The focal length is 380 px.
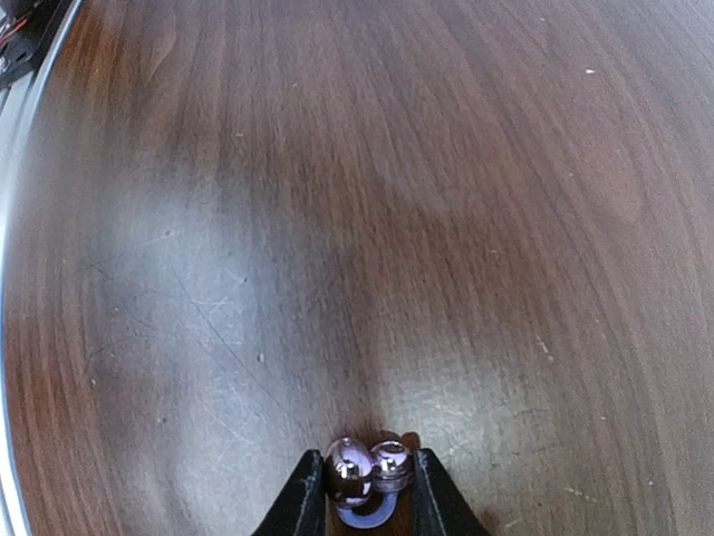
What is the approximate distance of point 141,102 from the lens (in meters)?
0.142

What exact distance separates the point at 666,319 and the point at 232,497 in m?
0.159

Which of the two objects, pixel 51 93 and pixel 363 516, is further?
pixel 51 93

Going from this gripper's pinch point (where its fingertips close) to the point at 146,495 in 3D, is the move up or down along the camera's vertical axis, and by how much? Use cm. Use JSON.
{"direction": "down", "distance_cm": 2.2}

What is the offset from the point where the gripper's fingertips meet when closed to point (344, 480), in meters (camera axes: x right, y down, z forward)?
(-0.006, 0.000, -0.007)

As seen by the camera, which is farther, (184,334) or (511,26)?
(511,26)

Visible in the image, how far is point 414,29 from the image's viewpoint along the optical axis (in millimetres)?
146

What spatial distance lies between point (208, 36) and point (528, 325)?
18.7 centimetres

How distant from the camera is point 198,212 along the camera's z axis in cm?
12.4

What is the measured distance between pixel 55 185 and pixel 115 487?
13.2cm

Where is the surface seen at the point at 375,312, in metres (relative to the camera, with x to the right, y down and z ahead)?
(0.004, 0.014, 0.112)

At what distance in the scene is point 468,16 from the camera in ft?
0.486

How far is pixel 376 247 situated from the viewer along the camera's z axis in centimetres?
11.7

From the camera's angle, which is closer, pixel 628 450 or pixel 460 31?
pixel 628 450

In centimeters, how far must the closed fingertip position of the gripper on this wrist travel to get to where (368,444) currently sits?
0.9

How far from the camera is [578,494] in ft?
0.301

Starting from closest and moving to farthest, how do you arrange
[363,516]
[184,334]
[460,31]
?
[363,516], [184,334], [460,31]

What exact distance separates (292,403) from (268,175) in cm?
7.6

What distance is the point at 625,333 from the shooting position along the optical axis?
10.5 cm

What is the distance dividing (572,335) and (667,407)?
0.050 metres

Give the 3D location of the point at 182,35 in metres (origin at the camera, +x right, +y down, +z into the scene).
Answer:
(-0.092, -0.118, 0.154)

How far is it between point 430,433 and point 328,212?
7.5 cm

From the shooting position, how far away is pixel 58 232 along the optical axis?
0.125 metres

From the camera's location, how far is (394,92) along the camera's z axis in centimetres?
13.5

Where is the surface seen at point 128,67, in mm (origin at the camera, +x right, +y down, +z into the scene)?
(-120, -102, 150)

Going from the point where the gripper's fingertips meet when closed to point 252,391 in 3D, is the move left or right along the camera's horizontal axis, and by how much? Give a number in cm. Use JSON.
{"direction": "left", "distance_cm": 3.5}

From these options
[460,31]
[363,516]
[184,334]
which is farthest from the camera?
[460,31]
